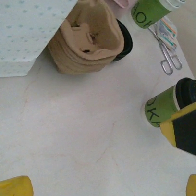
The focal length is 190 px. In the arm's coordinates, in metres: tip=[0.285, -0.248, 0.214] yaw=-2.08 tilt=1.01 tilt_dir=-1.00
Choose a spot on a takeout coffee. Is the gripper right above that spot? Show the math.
Takeout coffee: pixel (169, 105)
Spot straight below the gripper: (18, 190)
Offset right in the picture ≈ 0.224 m
Offset up in the picture ≈ 0.147 m
Picture right, in the arm's axes = (cos(yaw), sin(yaw)) = (cos(-2.08), sin(-2.08)) = (-0.487, -0.873)
Picture up, in the arm's axes = (-sin(yaw), cos(yaw)) = (0.873, -0.487)
Move = offset right × picture right + offset up × picture up = 0.224 × (-0.487, -0.873) + 0.147 × (0.873, -0.487) = (0.019, -0.267) m
New position = tip + move = (0.285, -0.248) + (0.019, -0.267) = (0.304, -0.515) m
Length of the move = √(0.019² + (-0.267)²) = 0.268 m
Lined up (within 0.02 m)? 0.268 ≥ 0.02, so no
